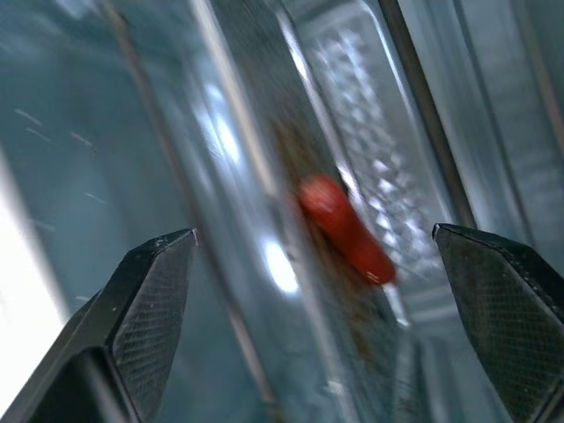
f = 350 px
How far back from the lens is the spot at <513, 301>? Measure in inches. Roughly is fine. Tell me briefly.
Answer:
The spot at <513, 301> appears at a camera distance of 3 inches.
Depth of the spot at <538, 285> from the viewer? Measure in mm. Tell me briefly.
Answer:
The camera sees the spot at <538, 285> at a depth of 63 millimetres.
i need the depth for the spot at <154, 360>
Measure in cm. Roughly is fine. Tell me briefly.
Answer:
Looking through the camera, the spot at <154, 360> is about 7 centimetres away.
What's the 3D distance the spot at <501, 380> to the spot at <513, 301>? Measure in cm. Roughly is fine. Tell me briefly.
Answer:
The distance from the spot at <501, 380> to the spot at <513, 301> is 2 centimetres.
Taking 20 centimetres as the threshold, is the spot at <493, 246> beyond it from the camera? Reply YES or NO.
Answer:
NO
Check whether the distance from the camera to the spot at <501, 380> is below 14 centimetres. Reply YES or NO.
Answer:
YES
